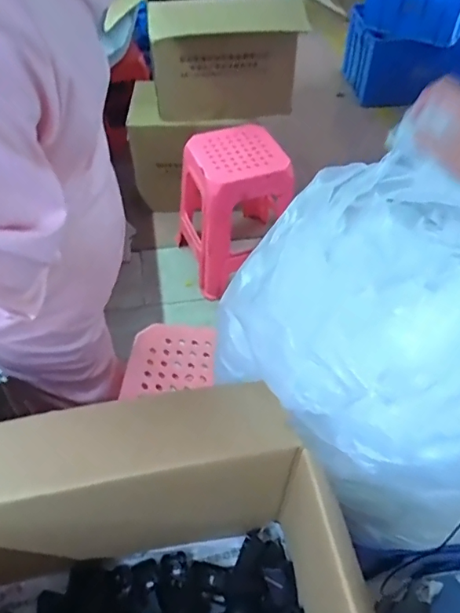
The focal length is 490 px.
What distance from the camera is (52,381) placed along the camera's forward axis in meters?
0.970

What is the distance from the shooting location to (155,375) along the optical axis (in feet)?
3.537

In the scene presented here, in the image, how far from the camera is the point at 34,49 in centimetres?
44.4

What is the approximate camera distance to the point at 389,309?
2.295 feet

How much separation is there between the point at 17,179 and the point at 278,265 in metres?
0.386

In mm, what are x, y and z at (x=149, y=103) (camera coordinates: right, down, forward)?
(-317, -800, 1950)

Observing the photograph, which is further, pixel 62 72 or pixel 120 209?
pixel 120 209

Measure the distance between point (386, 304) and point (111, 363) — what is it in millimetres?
628

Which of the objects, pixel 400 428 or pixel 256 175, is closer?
pixel 400 428

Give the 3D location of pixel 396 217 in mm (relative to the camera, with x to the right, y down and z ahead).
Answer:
(287, -154, 851)

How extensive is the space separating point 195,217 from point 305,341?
52.86 inches

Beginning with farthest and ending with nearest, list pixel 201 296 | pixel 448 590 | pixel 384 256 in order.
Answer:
pixel 201 296 > pixel 384 256 > pixel 448 590

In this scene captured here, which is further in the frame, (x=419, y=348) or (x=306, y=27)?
(x=306, y=27)

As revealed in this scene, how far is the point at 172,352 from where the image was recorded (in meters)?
1.117

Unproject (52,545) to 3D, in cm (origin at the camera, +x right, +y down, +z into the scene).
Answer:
(-26.2, 35.3, 71.2)

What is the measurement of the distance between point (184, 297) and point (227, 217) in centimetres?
37.1

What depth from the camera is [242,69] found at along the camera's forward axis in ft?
6.174

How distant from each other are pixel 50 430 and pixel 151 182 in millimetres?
1631

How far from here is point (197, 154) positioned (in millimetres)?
1667

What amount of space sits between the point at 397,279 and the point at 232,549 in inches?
21.43

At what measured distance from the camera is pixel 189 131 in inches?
79.20

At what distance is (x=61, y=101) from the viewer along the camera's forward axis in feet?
1.598

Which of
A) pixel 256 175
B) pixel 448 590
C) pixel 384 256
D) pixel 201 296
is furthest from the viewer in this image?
pixel 201 296
